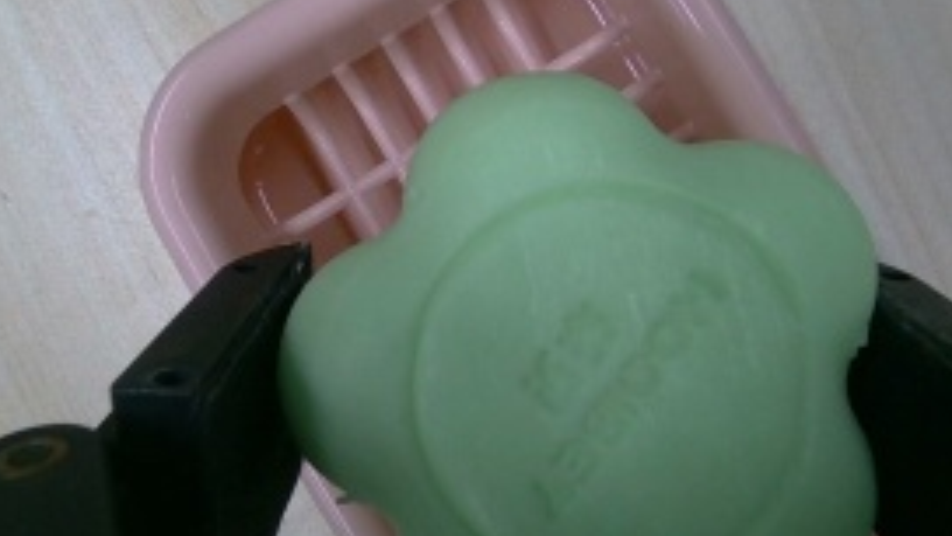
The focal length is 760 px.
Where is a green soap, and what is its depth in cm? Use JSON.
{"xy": [568, 352], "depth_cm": 6.9}
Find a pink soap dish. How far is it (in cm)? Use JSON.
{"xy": [418, 5], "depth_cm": 10.8}
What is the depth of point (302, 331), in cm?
7.7
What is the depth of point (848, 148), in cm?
13.4
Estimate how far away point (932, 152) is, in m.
0.134
